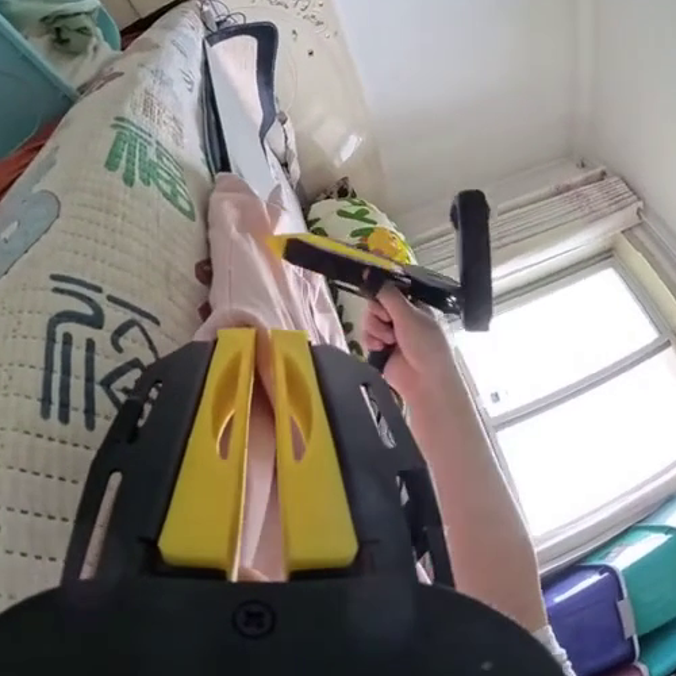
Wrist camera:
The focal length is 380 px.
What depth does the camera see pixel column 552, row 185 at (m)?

I'd say 2.722 meters.

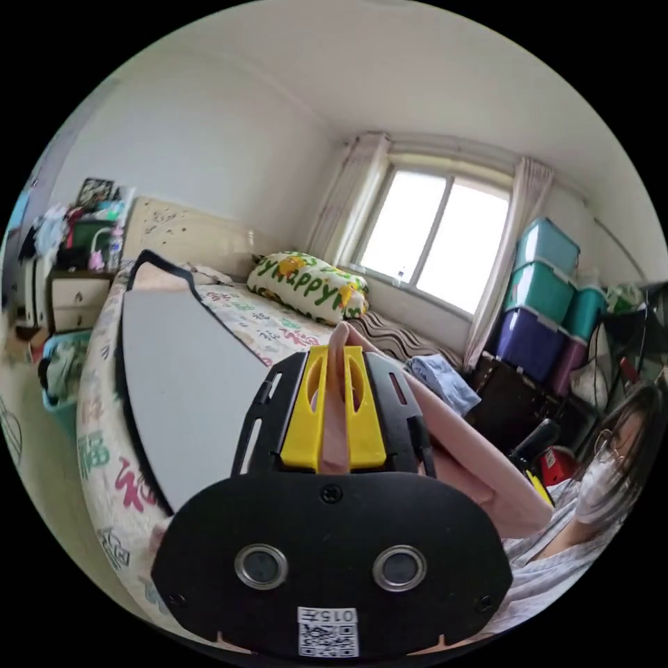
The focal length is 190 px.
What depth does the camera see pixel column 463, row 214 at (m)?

I'd say 1.695 meters.

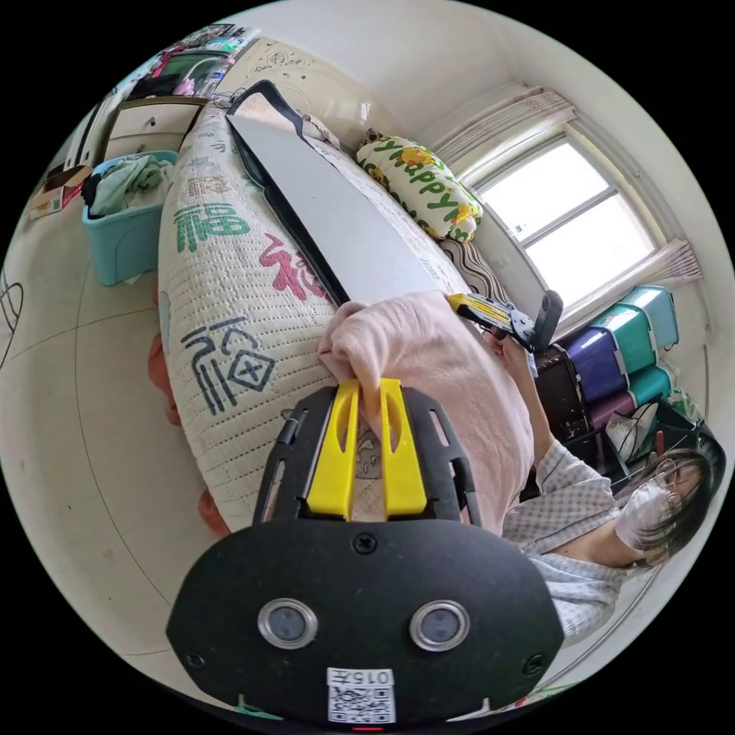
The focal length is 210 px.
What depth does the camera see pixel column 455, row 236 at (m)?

I'd say 1.490 meters.

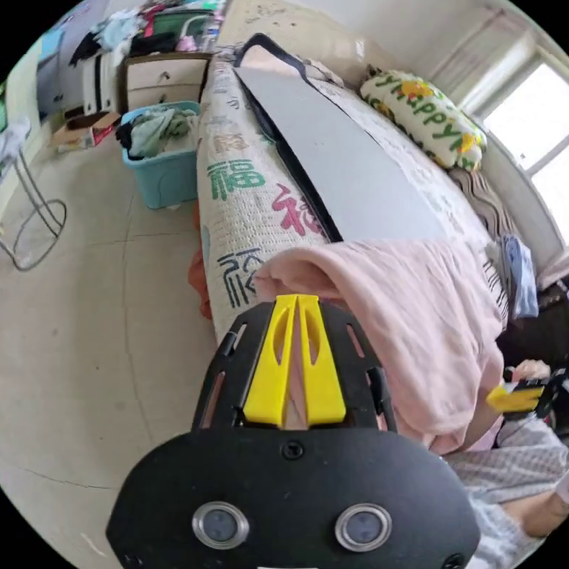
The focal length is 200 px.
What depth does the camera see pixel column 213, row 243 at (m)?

I'd say 0.324 meters.

